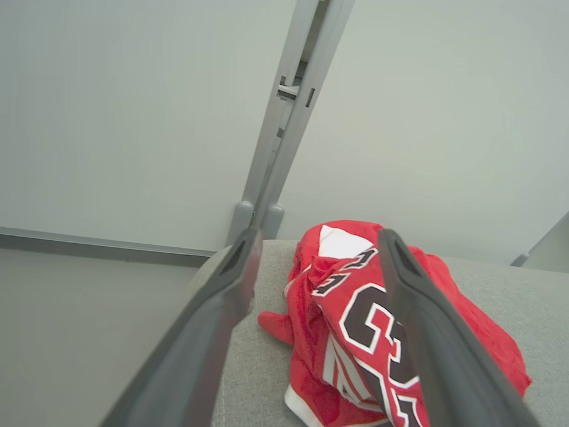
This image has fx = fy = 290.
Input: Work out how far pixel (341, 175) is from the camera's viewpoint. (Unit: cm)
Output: 64.2 cm
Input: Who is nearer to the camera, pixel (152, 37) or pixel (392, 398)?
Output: Pixel (392, 398)
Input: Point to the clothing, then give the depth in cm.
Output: (356, 314), 17.8 cm
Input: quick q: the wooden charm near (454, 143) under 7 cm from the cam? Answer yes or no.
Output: Wooden charm not found
